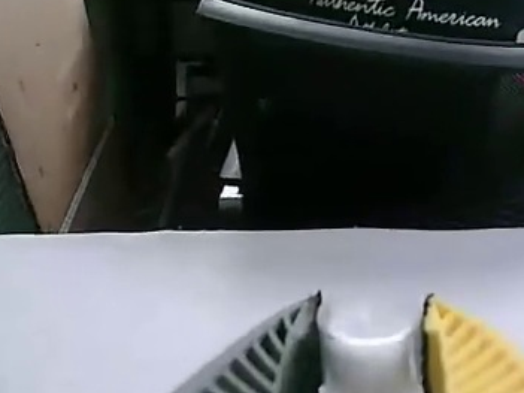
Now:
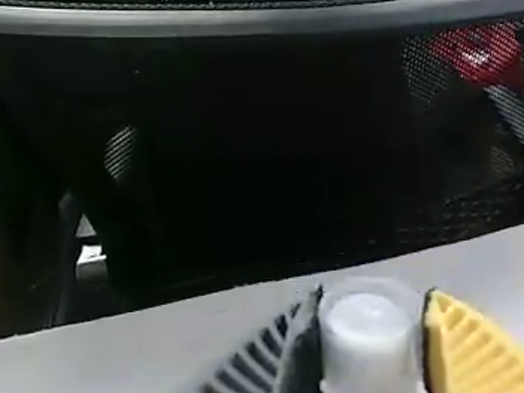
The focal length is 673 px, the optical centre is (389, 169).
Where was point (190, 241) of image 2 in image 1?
[309, 193]
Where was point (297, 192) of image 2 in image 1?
[398, 171]
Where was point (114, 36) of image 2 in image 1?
[307, 39]
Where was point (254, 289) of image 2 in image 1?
[360, 233]
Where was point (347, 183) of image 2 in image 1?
[436, 171]
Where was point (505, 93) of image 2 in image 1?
out of view
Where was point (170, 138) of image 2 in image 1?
[318, 113]
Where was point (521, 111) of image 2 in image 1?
out of view
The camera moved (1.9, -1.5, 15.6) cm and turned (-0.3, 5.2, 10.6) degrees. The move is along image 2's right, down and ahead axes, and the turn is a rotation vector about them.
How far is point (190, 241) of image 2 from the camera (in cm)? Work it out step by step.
Same point in image 1: (309, 193)
Lens distortion: small
Corrected for the turn = (309, 193) rotated by (0.3, -5.2, -10.6) degrees = (252, 210)
Shift in x = 252 − 190 = 62 px
Pixels from centre = 252 − 389 = -137 px
Depth = (focal length × move right − pixels from centre × move ahead) / shift = (673 × 1.9 − (-137) × 15.6) / 62 = (1278.7 − (-2137.2)) / 62 = 3415.9 / 62 = 55.1 cm
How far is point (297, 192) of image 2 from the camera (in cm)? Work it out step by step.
Same point in image 1: (398, 171)
Lens distortion: small
Corrected for the turn = (398, 171) rotated by (0.3, -5.2, -10.6) degrees = (337, 171)
Shift in x = 337 − 297 = 40 px
Pixels from centre = 337 − 389 = -52 px
Depth = (focal length × move right − pixels from centre × move ahead) / shift = (673 × 1.9 − (-52) × 15.6) / 40 = (1278.7 − (-811.2)) / 40 = 2089.9 / 40 = 52.2 cm
